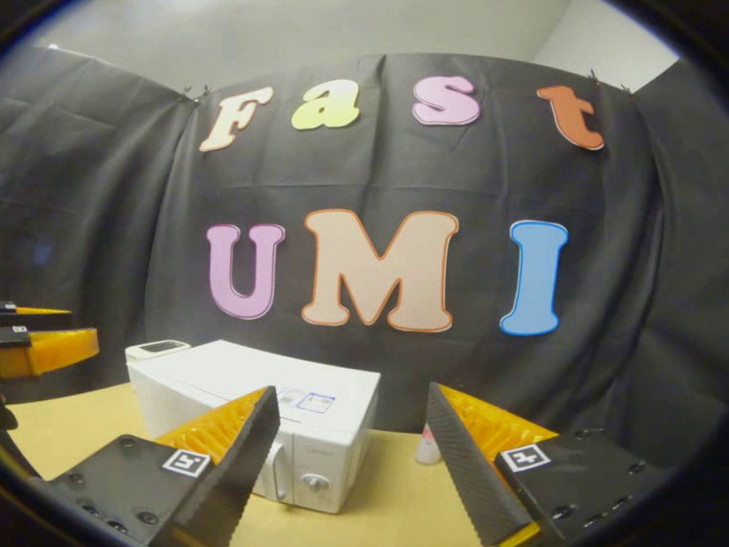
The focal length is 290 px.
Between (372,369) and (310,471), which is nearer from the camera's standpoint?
(310,471)

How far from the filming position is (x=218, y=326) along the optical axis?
0.744m

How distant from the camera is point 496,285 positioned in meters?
0.583

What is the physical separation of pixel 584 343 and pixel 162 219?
4.483 feet

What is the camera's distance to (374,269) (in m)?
0.640

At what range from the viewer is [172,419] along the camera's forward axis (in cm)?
35.9

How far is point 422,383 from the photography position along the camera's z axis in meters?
0.618

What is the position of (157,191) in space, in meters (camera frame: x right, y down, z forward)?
(-0.766, -0.346, 0.797)

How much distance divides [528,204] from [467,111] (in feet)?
1.074

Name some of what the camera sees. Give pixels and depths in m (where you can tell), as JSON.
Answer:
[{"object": "small bottle", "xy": [427, 448], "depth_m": 0.484}, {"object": "yellow wooden bench", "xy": [385, 513]}, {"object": "white microwave oven", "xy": [287, 407], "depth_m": 0.363}]

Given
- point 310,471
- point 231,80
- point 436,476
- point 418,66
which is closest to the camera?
point 310,471

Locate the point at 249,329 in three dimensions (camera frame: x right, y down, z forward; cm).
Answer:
(-31.5, 17.7, 72.1)

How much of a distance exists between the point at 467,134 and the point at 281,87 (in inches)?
25.37

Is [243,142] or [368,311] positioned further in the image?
[243,142]

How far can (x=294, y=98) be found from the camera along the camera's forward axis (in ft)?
2.362

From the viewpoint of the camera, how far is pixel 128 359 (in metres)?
0.542

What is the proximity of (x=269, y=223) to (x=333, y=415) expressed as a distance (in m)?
0.562

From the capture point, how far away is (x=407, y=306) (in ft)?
2.044
